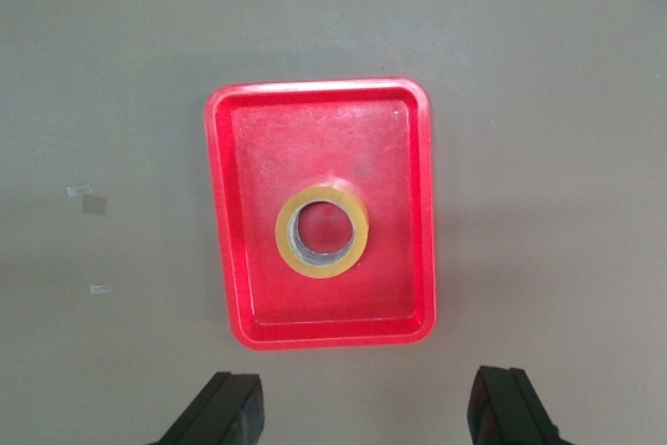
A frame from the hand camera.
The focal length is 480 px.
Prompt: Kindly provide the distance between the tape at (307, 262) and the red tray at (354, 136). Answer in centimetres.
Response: Approx. 16.7cm.

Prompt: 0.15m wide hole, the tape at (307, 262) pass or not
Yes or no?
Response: Yes.

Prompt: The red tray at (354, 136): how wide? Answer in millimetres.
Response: Approx. 263mm.

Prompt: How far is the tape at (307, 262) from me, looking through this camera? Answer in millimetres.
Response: Approx. 585mm.

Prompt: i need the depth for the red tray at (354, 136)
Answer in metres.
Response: Approx. 0.599m.

